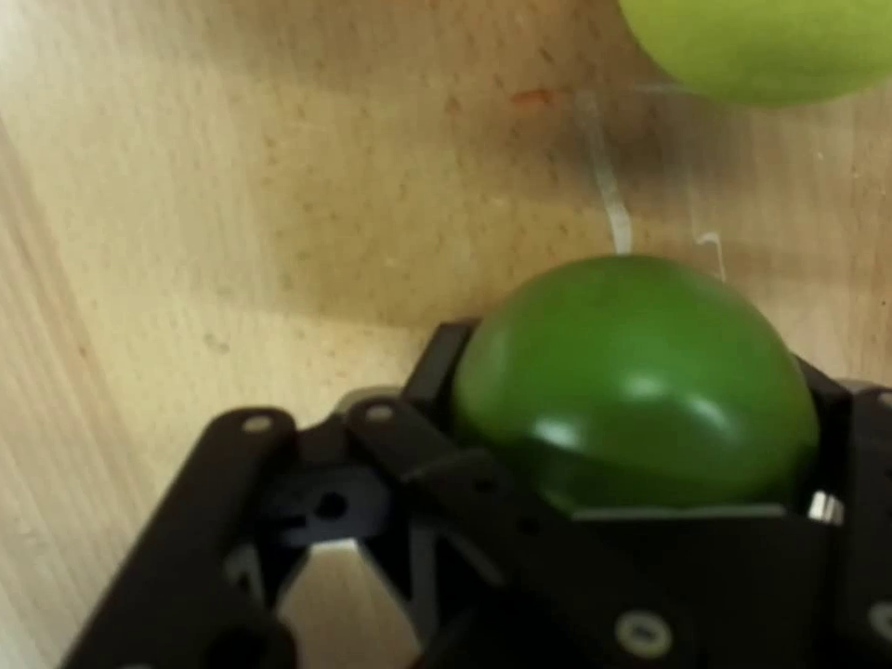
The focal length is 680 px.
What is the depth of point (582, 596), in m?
0.07
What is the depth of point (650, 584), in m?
0.07
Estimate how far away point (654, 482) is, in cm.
11.3
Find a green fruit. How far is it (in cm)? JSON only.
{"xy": [630, 393], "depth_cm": 11.4}
